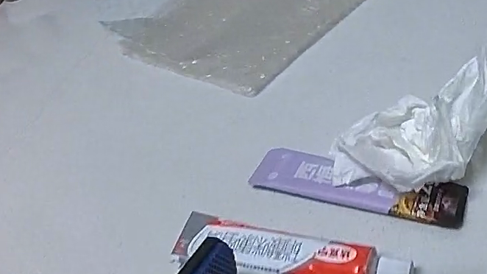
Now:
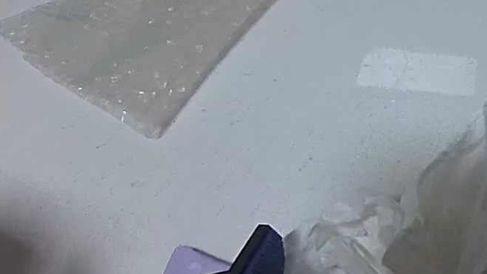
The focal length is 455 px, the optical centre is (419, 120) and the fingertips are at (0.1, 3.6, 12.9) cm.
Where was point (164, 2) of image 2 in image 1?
[244, 22]
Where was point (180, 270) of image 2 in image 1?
[274, 161]
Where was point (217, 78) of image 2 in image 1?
[291, 71]
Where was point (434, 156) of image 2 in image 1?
[448, 83]
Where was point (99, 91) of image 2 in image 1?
[200, 70]
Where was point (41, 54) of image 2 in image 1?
[142, 50]
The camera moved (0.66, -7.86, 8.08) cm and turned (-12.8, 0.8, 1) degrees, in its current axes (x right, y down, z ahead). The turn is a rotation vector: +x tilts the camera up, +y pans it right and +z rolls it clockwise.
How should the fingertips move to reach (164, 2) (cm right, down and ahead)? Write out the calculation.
Match in image 1: (244, 22)
Lens distortion: too large to triangulate
Depth ≈ 23.0 cm
Right of the camera ≈ -14.9 cm
Down from the camera ≈ -6.9 cm
From the fingertips = (right, down, depth) − fingertips = (-14.9, -6.9, 23.0) − (0.1, 3.6, 12.9) = (-15.0, -10.5, 10.1) cm
Would closing now pinch that exact spot? no
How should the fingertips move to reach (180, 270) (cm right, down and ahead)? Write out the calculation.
Match in image 1: (274, 161)
Lens distortion: too large to triangulate
Depth ≈ 13.5 cm
Right of the camera ≈ -8.2 cm
Down from the camera ≈ 5.2 cm
From the fingertips = (right, down, depth) − fingertips = (-8.2, 5.2, 13.5) − (0.1, 3.6, 12.9) = (-8.3, 1.6, 0.6) cm
Would closing now pinch that exact spot? no
